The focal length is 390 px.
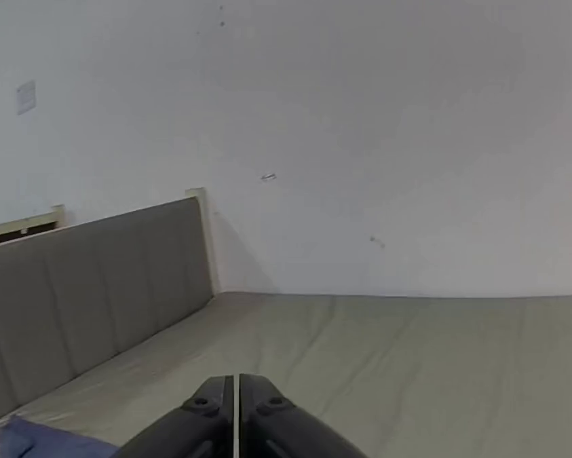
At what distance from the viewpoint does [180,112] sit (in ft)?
4.311

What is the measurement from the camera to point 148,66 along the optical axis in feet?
4.356

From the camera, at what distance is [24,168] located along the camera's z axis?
70.24 inches

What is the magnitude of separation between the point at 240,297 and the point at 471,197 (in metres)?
0.789

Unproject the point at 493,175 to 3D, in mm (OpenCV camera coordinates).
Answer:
(574, -142, 966)

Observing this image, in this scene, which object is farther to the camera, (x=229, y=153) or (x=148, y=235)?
(x=229, y=153)

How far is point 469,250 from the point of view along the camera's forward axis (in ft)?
3.377

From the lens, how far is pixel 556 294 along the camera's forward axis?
94.1cm

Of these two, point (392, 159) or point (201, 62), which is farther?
point (201, 62)

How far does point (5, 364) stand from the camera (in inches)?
24.61

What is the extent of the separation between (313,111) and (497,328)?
31.03 inches

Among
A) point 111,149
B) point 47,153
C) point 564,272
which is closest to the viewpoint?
point 564,272

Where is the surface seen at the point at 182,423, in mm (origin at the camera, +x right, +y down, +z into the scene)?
(-23, 45, 80)

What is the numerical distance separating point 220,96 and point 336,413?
40.71 inches

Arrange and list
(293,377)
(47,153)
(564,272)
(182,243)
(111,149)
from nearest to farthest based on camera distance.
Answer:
(293,377) < (564,272) < (182,243) < (111,149) < (47,153)

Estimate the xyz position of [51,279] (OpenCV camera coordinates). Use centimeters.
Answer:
(-52.5, 11.7, 75.6)

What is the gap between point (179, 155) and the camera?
1353 millimetres

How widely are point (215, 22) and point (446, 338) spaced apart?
118.8 centimetres

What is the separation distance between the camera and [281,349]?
0.887 m

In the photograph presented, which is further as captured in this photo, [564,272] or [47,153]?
[47,153]

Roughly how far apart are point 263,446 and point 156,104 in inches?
57.31

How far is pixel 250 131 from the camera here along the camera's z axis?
1226 mm

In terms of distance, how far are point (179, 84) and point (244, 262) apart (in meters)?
0.684
